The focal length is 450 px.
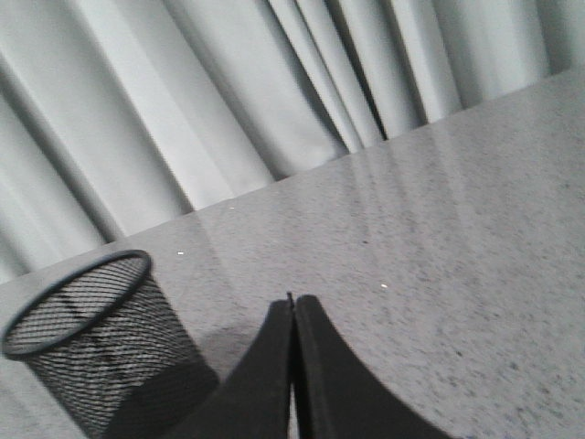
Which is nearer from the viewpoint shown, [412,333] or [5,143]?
[412,333]

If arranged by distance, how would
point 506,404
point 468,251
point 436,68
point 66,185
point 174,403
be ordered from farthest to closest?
point 66,185 → point 436,68 → point 468,251 → point 174,403 → point 506,404

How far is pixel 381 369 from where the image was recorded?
0.24 meters

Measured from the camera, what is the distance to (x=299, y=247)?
0.42 meters

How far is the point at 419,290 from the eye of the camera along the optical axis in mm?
291

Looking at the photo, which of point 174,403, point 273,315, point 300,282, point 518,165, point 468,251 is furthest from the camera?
point 518,165

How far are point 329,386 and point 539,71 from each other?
60.7 cm

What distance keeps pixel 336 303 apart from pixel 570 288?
140 millimetres

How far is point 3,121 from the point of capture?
61.5cm

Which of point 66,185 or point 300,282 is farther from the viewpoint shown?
point 66,185

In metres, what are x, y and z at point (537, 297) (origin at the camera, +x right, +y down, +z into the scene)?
(0.131, 0.048, 0.245)

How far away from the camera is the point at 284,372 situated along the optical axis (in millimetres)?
78

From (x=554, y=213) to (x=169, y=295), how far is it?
0.34 m

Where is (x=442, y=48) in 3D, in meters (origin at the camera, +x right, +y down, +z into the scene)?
(0.186, -0.204, 0.569)

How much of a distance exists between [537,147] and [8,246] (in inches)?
29.80

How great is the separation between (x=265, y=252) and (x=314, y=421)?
1.220 feet

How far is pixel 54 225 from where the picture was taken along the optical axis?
0.67 metres

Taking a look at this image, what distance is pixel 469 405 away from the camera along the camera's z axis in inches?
8.06

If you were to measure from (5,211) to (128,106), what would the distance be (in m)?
0.27

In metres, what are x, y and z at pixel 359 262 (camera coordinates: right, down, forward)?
(0.050, 0.041, 0.350)

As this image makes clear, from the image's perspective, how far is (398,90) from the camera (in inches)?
23.43

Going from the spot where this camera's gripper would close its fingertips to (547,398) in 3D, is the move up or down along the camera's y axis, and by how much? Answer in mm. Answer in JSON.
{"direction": "down", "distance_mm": 49}

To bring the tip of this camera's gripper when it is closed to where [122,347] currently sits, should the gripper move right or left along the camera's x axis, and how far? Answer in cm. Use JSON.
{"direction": "left", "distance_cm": 8.9}

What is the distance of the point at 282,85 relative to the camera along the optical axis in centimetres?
60.3

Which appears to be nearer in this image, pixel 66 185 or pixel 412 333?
pixel 412 333

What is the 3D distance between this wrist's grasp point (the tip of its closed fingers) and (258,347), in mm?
32

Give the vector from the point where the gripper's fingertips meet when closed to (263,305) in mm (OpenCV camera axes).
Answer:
(-26, 43, 233)
